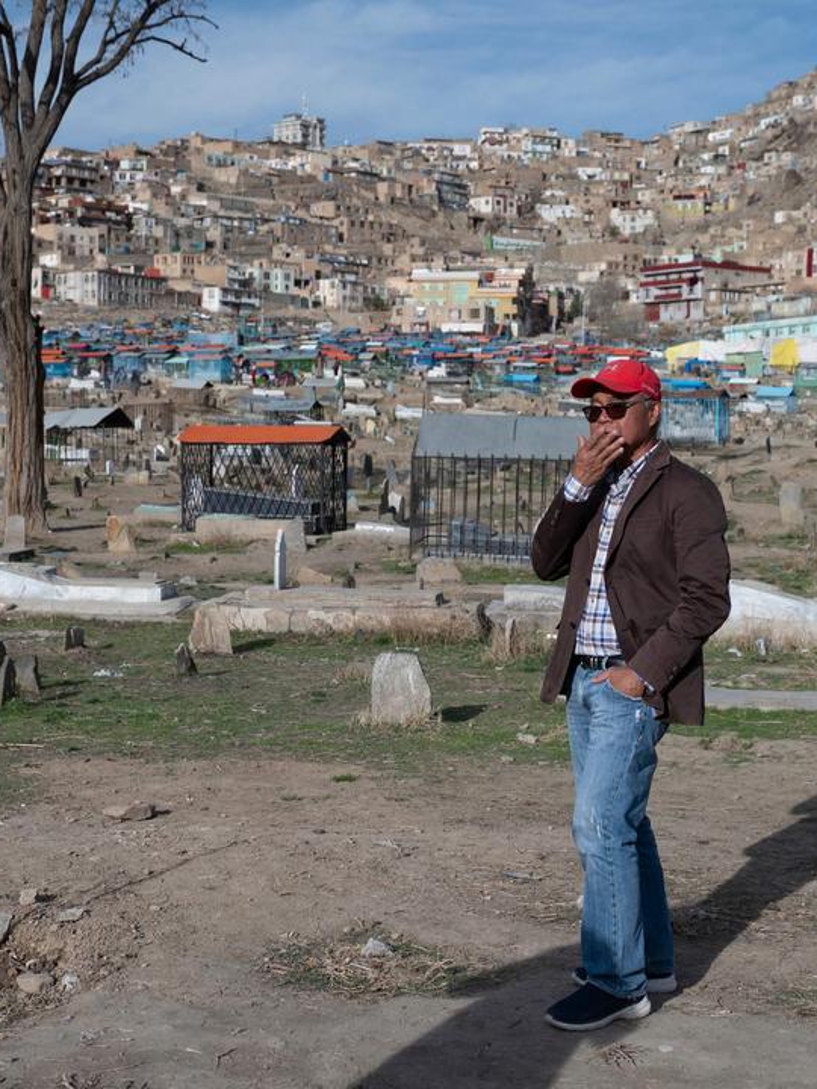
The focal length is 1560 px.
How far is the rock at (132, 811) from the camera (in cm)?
678.1
